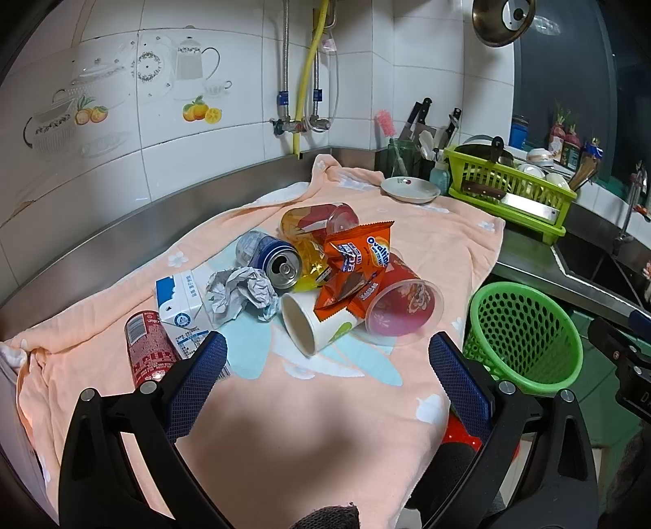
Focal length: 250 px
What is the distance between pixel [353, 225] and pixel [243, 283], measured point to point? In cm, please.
Just about 19.5 cm.
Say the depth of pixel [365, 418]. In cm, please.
Looks like 20.8 cm.
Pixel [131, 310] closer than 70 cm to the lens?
Yes
